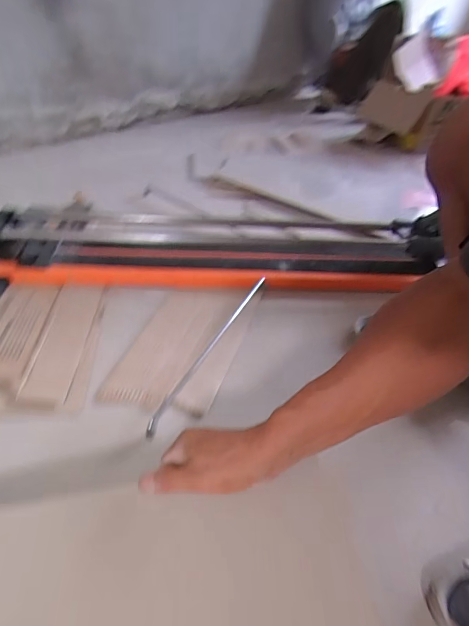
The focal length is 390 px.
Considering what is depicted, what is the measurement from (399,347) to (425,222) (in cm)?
63.7

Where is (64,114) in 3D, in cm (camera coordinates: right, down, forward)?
(-66.0, -75.7, 150.1)

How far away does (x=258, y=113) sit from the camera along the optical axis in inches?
75.34

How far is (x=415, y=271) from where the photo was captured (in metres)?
0.883

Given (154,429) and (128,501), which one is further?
(154,429)

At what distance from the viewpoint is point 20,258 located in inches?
31.83

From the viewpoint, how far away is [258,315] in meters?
0.731

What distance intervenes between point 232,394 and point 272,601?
26.3 cm

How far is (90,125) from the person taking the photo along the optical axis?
1.557 meters

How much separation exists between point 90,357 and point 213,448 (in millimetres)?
370

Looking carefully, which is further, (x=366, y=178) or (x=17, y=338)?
(x=366, y=178)

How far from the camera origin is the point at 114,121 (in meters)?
1.610

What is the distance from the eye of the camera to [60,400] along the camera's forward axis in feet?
1.820

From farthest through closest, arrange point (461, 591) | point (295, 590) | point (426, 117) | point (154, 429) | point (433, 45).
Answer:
1. point (433, 45)
2. point (426, 117)
3. point (154, 429)
4. point (295, 590)
5. point (461, 591)

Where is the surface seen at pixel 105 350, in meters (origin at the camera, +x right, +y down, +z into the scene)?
(-0.219, 0.065, 0.637)

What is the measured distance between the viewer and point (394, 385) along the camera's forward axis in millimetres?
320

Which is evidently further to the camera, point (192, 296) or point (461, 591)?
point (192, 296)

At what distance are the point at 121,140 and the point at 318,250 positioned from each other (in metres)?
0.962

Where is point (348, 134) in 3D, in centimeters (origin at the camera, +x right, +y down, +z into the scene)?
(47.9, -75.6, 175.8)

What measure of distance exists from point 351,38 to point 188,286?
184.9cm

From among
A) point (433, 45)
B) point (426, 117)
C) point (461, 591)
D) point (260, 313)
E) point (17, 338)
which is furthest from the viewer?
point (433, 45)

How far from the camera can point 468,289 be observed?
0.305 meters

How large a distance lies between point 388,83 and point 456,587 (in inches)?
69.59
